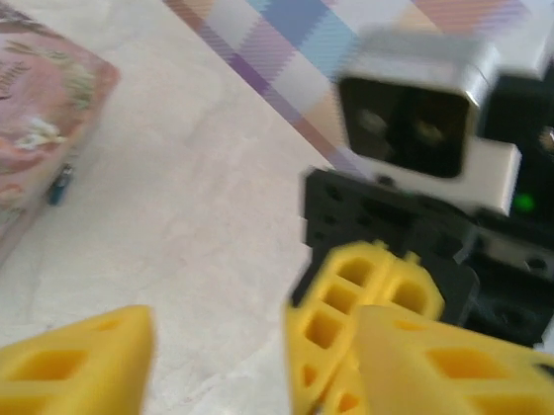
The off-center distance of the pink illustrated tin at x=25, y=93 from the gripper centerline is 20 centimetres to the left.
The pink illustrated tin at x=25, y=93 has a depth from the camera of 34 centimetres.
